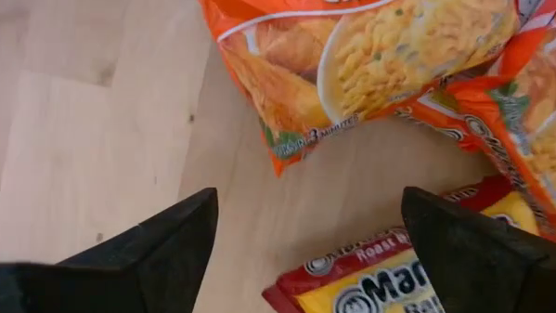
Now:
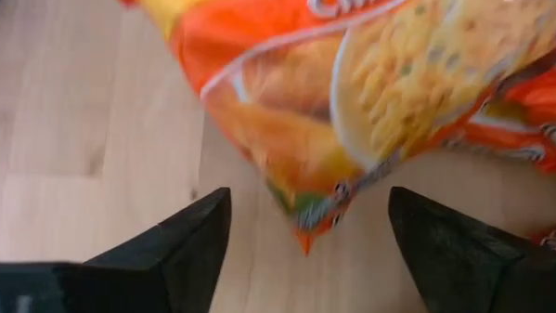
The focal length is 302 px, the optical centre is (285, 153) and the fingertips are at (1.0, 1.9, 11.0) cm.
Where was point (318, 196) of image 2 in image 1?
[295, 136]
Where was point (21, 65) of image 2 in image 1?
out of view
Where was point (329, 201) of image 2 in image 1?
[303, 140]
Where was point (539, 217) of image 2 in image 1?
[452, 181]
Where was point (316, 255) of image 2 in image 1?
[283, 179]
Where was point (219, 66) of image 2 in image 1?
[238, 21]
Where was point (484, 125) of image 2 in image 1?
[426, 107]
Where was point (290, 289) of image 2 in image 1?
[260, 200]
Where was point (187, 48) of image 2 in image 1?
[212, 0]
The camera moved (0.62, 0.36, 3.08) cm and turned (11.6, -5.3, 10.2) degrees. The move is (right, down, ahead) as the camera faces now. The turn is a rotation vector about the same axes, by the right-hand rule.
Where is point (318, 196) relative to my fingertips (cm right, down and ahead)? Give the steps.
Match in image 1: (295, 136)
Lens distortion: small
With the camera's turn undone = (295, 136) rotated by (-11.6, 5.3, -10.2) degrees = (326, 193)
Shift in x = 326 - 318 = 8 px, too small to triangulate
Depth by eye ≈ 8.9 cm
Right of the camera = (x - centre x) × depth / focal length = (318 - 285) × 8.9 / 302 = 1.0 cm
Down from the camera = (y - centre y) × depth / focal length = (196 - 153) × 8.9 / 302 = 1.3 cm
From the fingertips = (right, down, depth) - fingertips = (1.0, 1.3, 8.9) - (1.0, 1.9, 11.0) = (0.0, -0.6, -2.1) cm
Between the fingers? maybe
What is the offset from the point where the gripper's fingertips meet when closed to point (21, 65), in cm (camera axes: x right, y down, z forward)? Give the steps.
Match in image 1: out of view, so can't triangulate
Depth by eye ≈ 15.0 cm
Right of the camera ≈ -13.3 cm
Down from the camera ≈ -4.4 cm
From the fingertips = (right, down, depth) - fingertips = (-13.3, -4.4, 15.0) - (1.0, 1.9, 11.0) = (-14.3, -6.3, 4.0) cm
Between the fingers? no
